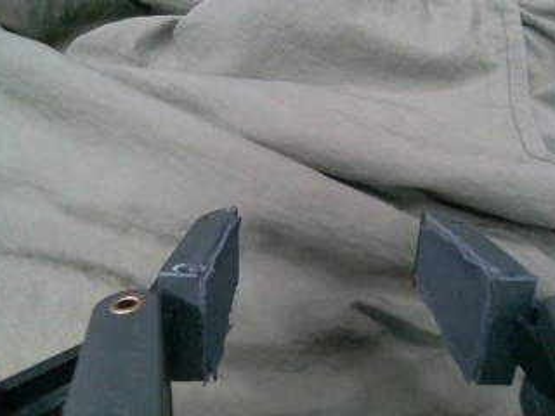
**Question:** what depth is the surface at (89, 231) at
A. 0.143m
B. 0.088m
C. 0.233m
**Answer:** A.

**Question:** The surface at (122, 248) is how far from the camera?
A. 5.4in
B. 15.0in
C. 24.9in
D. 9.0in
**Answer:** A.

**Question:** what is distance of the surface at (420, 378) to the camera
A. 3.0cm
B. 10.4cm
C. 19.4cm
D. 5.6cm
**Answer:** B.

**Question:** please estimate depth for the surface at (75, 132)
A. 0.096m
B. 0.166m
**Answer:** B.

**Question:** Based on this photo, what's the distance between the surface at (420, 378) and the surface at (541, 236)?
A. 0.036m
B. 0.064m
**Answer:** B.

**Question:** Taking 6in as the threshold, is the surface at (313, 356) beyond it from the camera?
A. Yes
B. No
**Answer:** B.

